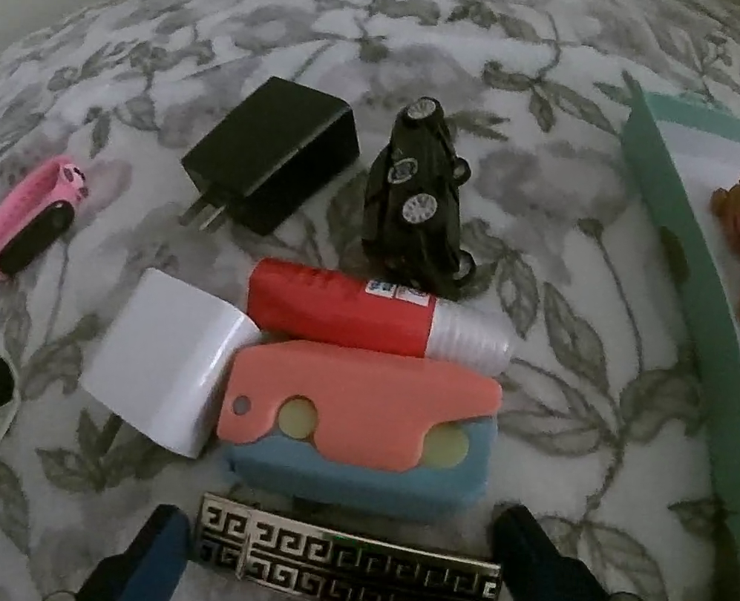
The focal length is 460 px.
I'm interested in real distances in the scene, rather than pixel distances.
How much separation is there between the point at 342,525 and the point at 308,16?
27.2 cm

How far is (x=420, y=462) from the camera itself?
0.104 metres

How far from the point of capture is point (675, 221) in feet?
0.450

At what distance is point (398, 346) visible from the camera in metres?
0.120

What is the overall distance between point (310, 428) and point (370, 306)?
3.6 cm

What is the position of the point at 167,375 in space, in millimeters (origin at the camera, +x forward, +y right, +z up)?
(112, -54, -19)

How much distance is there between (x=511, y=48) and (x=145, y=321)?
0.684ft

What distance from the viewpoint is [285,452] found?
0.107m

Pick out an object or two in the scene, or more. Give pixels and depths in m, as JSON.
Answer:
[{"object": "patterned metal clip", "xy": [350, 576], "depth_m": 0.095}]

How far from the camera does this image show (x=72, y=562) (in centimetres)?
10.9

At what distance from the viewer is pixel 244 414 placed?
0.365 feet

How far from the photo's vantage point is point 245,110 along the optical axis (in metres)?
0.158

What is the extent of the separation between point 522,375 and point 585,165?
0.101 metres

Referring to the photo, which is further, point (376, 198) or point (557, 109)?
point (557, 109)

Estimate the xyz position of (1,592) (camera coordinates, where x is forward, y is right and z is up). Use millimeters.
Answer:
(101, -138, -101)

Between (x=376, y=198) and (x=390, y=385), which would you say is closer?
(x=390, y=385)

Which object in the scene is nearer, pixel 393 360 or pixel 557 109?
pixel 393 360

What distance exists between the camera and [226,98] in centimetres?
20.0
